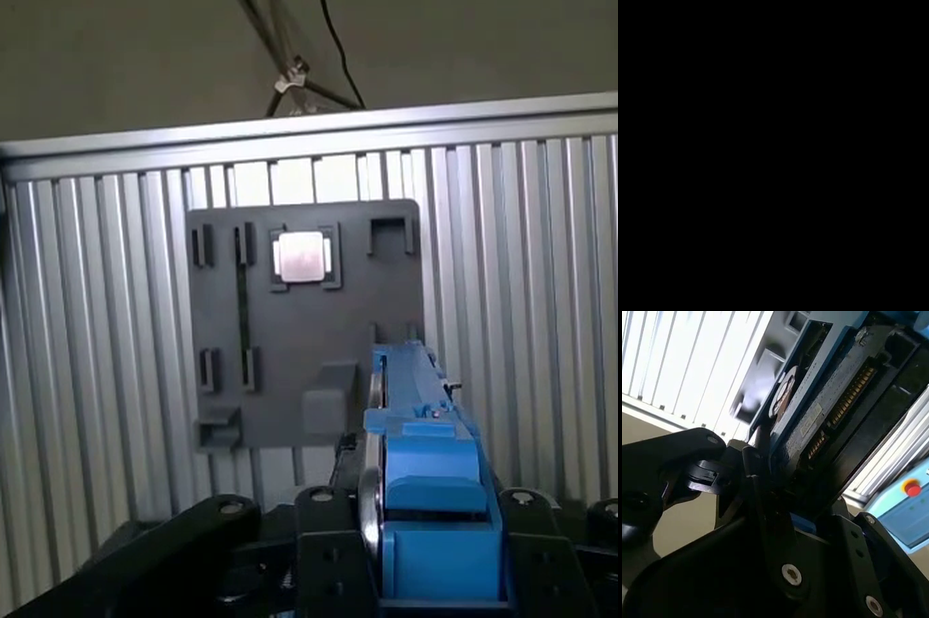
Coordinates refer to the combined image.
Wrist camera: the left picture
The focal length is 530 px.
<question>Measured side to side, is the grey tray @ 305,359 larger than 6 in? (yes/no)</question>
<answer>Yes</answer>
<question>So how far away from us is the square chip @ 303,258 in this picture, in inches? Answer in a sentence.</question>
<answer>The depth at the square chip @ 303,258 is 18.0 in.</answer>
